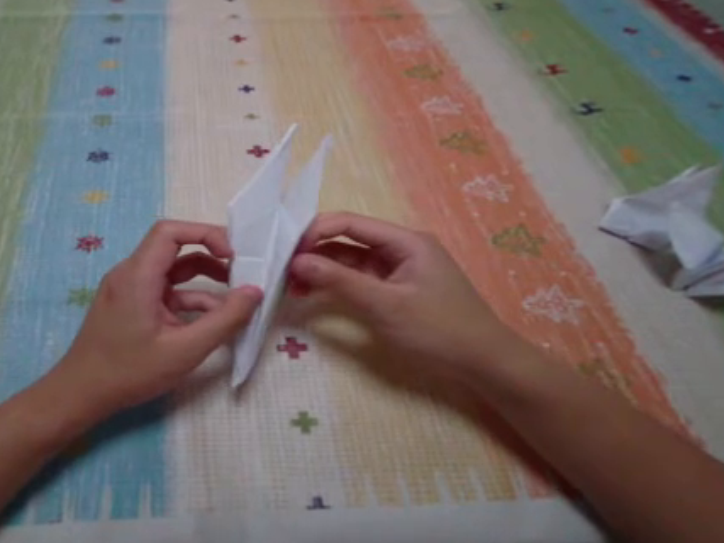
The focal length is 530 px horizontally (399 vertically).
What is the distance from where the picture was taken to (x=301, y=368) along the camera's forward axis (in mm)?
374

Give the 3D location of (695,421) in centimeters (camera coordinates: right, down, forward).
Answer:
(19.9, 12.0, 43.0)

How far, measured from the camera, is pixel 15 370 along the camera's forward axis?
1.053 feet

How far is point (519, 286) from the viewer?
17.81 inches

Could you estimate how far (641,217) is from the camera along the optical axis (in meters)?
0.485

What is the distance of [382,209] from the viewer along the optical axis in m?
0.456

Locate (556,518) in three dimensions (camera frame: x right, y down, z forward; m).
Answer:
(0.100, 0.181, 0.373)

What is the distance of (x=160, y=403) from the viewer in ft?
1.101

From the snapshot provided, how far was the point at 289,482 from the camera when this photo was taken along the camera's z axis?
337 mm

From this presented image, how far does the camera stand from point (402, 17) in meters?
0.636

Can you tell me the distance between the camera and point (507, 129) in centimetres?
55.1
